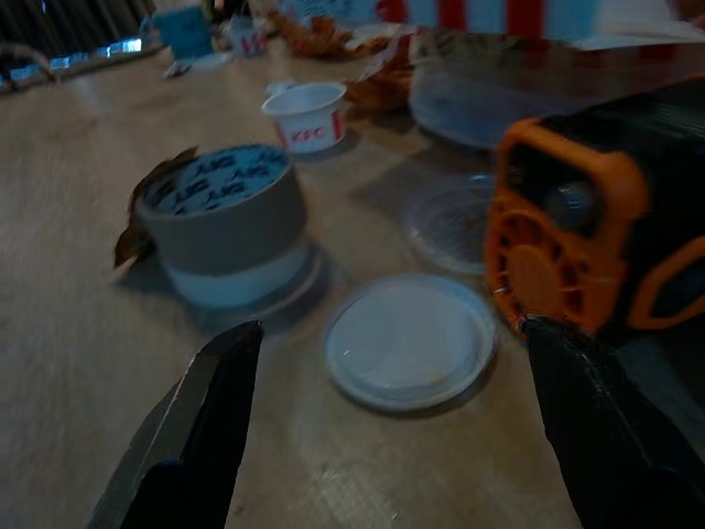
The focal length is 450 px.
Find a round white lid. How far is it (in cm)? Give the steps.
Position in the image: (409, 343)
Opposite edges: (324, 359), (495, 326)
Size in the image = √((495 - 324)² + (359 - 326)²) = 174 px
Real size ≈ 7.0 cm
Depth = focal length · real size / size in the image = 450 · 7.0 / 174 = 18.1 cm
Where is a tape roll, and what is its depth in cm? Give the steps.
Position in the image: (220, 225)
Opposite edges: (158, 246), (296, 177)
Size in the image = √((296 - 158)² + (246 - 177)²) = 154 px
Real size ≈ 7.3 cm
Depth = focal length · real size / size in the image = 450 · 7.3 / 154 = 21.3 cm
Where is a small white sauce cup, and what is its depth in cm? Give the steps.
Position in the image: (305, 116)
Opposite edges: (269, 117), (344, 117)
Size in the image = 344 - 269 = 75 px
Real size ≈ 6.2 cm
Depth = focal length · real size / size in the image = 450 · 6.2 / 75 = 37.2 cm
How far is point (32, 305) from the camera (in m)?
0.256
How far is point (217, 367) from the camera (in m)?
0.082
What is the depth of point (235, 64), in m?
0.697
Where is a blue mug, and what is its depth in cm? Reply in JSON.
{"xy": [181, 31], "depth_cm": 76.2}
